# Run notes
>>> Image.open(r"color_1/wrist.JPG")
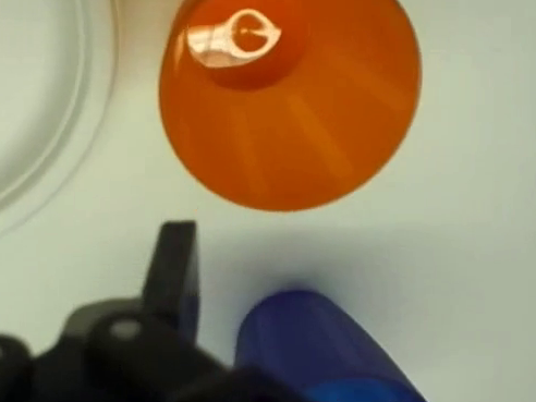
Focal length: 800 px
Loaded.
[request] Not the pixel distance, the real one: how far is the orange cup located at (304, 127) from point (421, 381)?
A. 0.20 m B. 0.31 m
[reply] A
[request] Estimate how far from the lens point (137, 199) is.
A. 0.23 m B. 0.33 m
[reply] B
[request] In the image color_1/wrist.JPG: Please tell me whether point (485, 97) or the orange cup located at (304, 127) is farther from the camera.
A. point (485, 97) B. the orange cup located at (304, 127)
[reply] A
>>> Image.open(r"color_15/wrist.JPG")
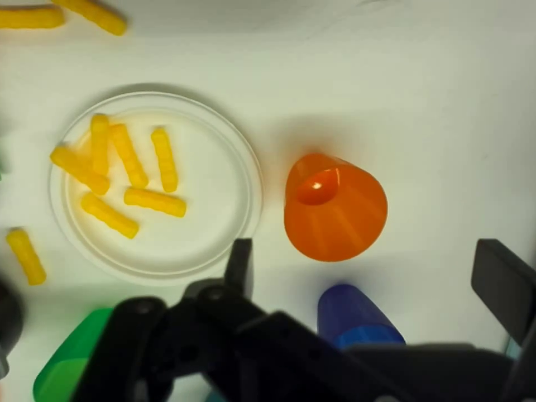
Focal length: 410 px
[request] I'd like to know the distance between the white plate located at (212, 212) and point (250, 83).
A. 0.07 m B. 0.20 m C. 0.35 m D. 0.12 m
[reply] D
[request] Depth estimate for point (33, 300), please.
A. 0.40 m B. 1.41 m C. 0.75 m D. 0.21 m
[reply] A
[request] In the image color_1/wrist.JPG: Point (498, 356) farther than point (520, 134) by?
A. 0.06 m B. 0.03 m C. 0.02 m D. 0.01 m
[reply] A
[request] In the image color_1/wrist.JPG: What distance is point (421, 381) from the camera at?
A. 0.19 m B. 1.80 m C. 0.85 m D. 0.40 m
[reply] D
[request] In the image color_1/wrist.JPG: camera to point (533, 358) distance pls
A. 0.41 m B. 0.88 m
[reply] A
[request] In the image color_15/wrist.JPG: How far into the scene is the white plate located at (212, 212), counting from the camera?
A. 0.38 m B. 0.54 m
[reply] A
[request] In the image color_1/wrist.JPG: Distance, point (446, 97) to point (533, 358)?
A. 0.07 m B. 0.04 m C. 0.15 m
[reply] C
